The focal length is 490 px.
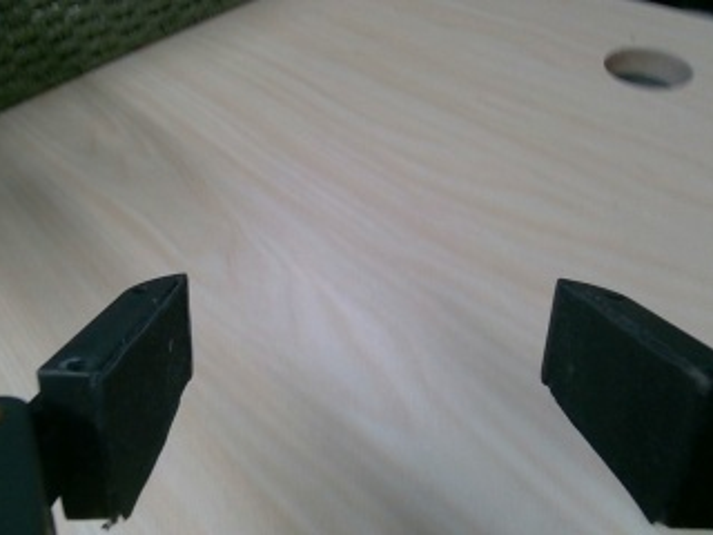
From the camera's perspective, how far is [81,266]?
0.736ft

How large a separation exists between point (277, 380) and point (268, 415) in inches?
0.57

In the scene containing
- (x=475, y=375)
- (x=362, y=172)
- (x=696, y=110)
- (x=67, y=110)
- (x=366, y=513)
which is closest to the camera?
(x=366, y=513)

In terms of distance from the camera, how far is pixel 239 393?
0.18m

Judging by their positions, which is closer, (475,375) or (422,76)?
(475,375)

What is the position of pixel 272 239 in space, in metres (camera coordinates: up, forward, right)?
(0.013, 0.232, -0.041)

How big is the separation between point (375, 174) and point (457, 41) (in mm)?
150

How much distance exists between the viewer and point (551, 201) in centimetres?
24.3

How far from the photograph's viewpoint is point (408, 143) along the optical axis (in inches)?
10.76

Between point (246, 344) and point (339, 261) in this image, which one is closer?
point (246, 344)

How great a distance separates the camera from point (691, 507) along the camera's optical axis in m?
0.07

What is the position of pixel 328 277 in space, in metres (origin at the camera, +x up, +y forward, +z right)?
(-0.004, 0.216, -0.013)

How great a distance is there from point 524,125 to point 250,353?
0.20 metres

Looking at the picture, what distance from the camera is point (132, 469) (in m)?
0.07

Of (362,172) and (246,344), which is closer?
(246,344)

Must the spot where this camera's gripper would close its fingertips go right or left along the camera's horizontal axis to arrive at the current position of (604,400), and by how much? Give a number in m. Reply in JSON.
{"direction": "right", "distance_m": 0.041}

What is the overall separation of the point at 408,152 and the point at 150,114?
6.59 inches

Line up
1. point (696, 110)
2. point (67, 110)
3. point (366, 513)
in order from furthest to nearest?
1. point (67, 110)
2. point (696, 110)
3. point (366, 513)

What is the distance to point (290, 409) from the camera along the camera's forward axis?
17.9cm

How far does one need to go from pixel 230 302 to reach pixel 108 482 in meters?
0.15

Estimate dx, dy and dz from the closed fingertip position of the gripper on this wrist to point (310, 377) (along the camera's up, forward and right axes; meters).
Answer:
(-0.036, 0.074, -0.018)

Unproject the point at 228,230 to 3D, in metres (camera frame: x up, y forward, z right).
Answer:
(0.018, 0.236, -0.064)

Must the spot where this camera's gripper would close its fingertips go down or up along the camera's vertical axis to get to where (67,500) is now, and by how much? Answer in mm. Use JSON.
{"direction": "down", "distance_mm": 25}

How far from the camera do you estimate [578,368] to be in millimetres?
91

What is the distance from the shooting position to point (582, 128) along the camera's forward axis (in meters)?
0.28

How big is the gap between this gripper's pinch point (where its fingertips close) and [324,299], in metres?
0.10

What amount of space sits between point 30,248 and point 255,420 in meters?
0.15
